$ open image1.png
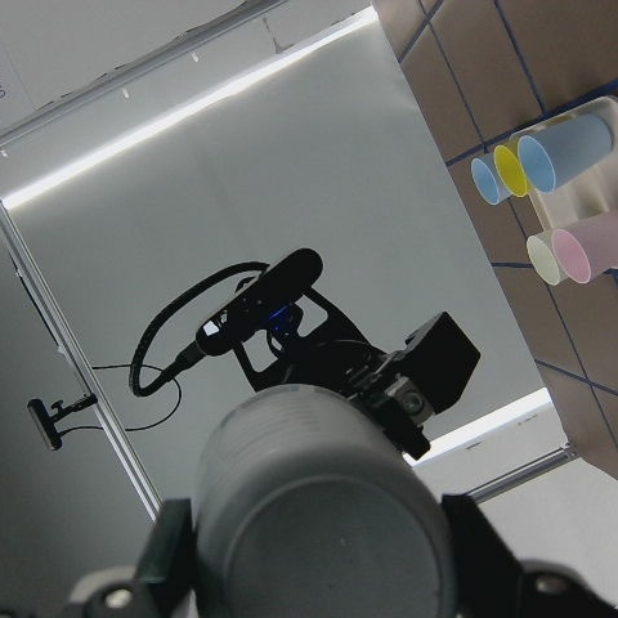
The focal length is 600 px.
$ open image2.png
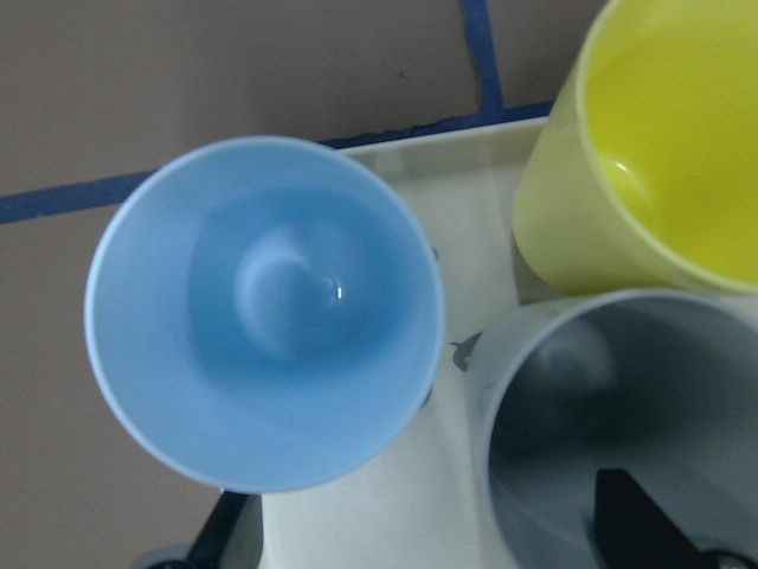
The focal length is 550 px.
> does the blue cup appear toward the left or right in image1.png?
Right
